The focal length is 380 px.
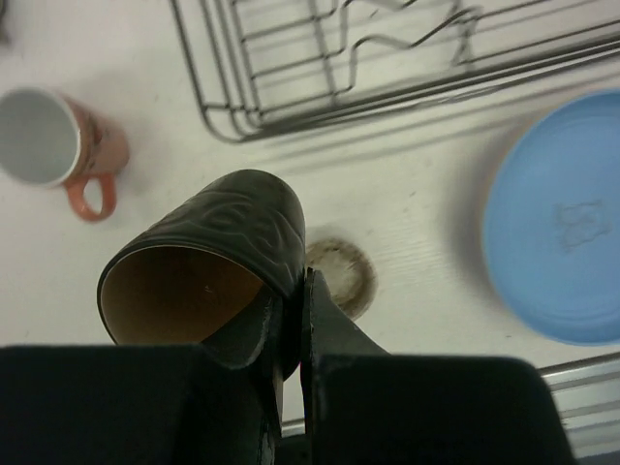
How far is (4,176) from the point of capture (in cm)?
34.4

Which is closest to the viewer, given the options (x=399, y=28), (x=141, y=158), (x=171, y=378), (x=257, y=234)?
(x=171, y=378)

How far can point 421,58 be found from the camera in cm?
31.5

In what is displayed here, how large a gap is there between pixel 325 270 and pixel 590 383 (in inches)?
10.49

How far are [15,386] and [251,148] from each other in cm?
31.1

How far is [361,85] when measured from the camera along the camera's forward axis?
1.049ft

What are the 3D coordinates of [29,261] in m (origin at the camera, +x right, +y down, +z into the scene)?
(-0.274, 0.024, 0.356)

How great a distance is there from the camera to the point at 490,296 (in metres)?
0.341

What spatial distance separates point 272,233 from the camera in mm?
132

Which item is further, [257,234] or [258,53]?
[258,53]

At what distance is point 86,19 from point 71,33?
0.060ft

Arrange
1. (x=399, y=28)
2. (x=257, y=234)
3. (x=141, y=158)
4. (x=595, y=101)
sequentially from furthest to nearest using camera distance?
(x=141, y=158) → (x=399, y=28) → (x=595, y=101) → (x=257, y=234)

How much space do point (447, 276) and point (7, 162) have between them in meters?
0.353

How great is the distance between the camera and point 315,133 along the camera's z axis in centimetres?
32.7

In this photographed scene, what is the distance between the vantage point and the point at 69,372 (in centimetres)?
3.6

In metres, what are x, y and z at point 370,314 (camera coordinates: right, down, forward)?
(0.050, 0.073, 0.348)

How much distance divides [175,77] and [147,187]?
10.0 cm

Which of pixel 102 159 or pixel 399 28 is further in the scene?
pixel 399 28

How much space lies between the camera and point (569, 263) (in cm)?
31.3

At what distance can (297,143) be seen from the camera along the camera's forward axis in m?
0.329

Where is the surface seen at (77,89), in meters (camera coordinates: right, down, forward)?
(-0.211, -0.129, 0.330)

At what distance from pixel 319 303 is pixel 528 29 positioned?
1.066 ft

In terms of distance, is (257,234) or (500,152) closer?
(257,234)
